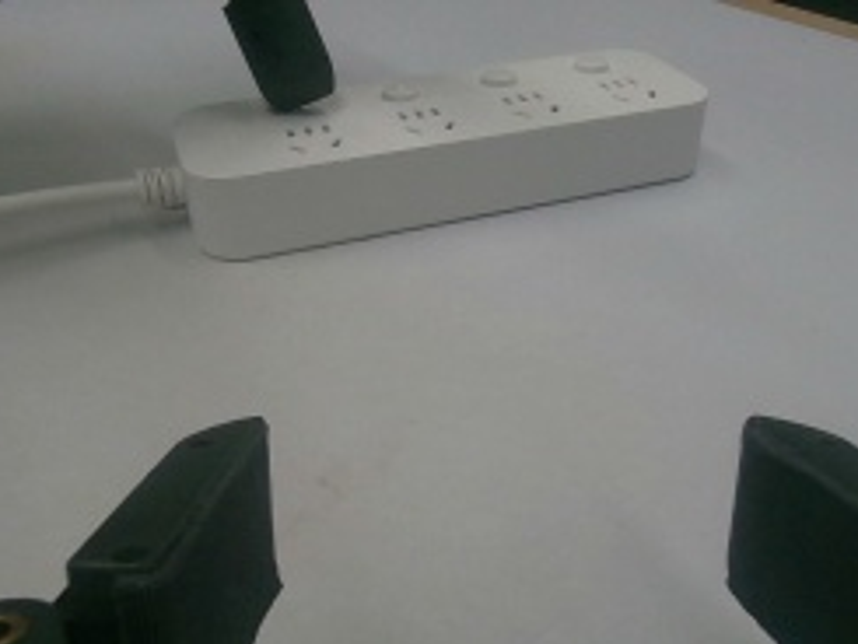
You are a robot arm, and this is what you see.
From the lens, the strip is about 262 mm away.
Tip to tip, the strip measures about 190 mm.
